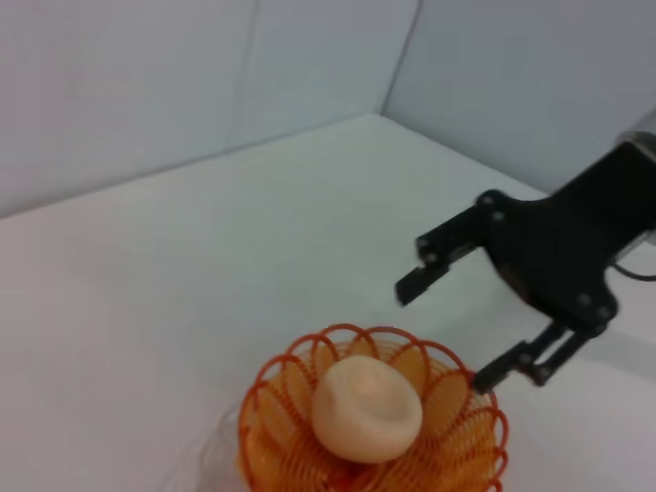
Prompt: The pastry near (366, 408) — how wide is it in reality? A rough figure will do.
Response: 6 cm

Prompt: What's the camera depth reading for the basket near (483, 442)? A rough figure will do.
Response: 36 cm

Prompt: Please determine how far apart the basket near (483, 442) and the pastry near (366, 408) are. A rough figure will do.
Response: 8 cm

